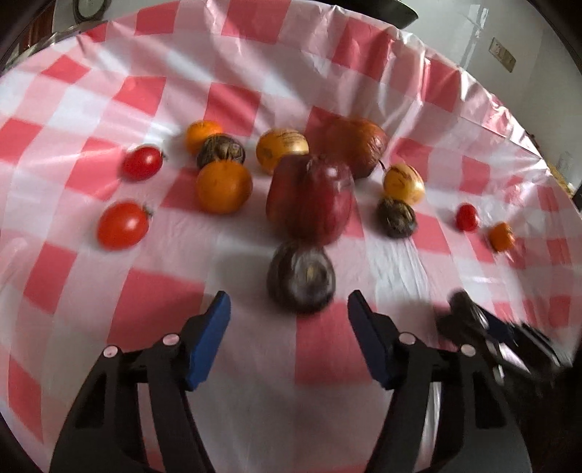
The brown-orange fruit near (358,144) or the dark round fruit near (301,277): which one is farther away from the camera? brown-orange fruit
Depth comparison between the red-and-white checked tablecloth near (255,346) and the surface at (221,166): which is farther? surface at (221,166)
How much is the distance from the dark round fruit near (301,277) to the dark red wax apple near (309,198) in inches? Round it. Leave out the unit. 2
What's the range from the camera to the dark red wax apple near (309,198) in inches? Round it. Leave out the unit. 5
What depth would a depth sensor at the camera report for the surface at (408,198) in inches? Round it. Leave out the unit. 8
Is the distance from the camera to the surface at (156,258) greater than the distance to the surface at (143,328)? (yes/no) yes
